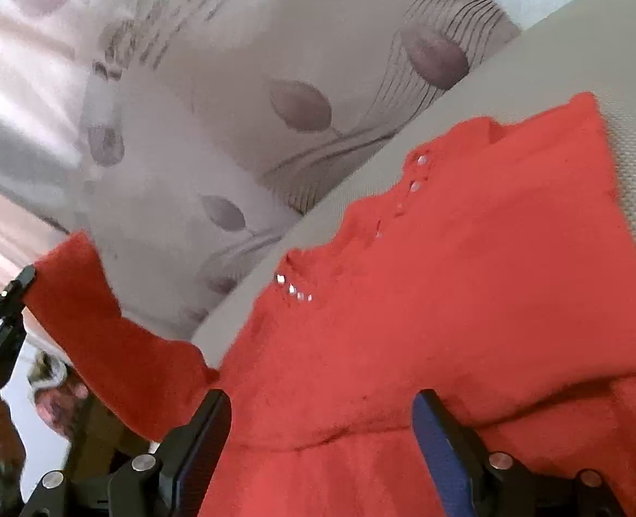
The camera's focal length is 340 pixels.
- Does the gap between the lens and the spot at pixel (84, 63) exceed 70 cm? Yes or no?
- No
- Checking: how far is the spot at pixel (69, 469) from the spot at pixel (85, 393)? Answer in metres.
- Around 0.310 m
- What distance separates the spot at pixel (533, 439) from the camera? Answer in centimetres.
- Around 7.6 cm
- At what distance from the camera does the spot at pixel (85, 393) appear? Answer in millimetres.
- Around 985 mm
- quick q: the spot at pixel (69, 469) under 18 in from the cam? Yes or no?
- No
